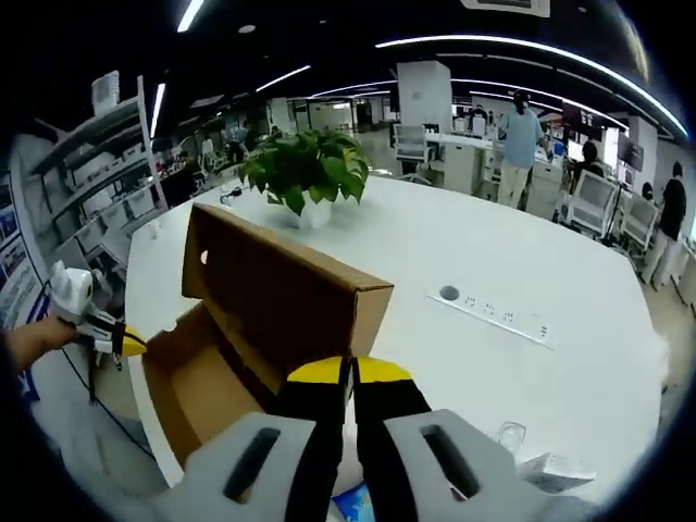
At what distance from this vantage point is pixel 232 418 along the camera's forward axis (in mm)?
235

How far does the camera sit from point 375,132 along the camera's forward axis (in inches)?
211.12

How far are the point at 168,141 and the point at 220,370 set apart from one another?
678.3cm

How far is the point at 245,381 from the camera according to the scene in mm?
289

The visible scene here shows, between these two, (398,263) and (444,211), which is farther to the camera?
(444,211)

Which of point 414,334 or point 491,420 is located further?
point 414,334

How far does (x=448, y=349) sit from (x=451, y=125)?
5.559 m

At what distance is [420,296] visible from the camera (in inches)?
16.37

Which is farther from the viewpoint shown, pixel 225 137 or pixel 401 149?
pixel 225 137

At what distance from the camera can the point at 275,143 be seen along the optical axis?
0.496 meters

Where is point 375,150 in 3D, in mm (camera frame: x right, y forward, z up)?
(606, 4833, 2441)

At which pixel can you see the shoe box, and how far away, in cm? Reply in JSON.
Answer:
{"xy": [218, 359], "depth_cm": 31.9}

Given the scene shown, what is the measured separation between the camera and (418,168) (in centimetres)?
316.8

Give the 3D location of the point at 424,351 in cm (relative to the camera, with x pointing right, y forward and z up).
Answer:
(11.6, 31.7, -14.5)

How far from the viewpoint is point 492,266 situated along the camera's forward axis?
17.97 inches

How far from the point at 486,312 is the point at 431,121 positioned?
547.3 centimetres

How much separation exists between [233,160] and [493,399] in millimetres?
6416

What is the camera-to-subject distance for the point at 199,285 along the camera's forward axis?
31.1 cm
